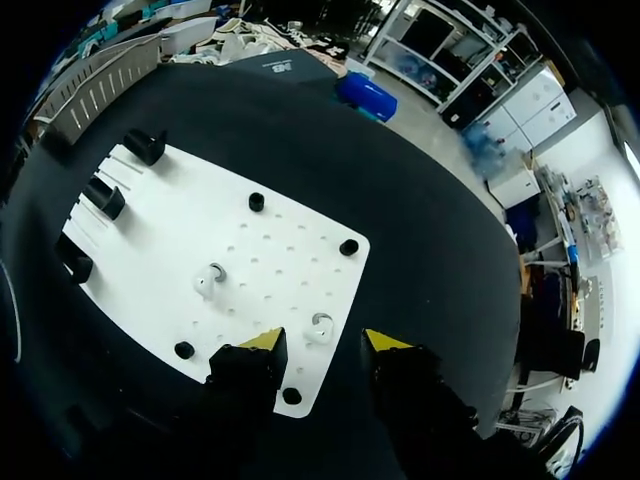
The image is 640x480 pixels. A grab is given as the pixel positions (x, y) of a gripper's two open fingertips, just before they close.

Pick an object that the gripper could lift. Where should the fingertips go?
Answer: [[192, 274], [236, 287]]

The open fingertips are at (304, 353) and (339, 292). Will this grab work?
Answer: Yes

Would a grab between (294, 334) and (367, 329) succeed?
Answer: No

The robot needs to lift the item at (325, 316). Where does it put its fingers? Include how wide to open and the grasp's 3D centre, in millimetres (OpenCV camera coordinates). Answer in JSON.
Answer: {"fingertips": [[283, 324], [358, 316]], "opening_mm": 58, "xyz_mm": [-1, 50, 146]}

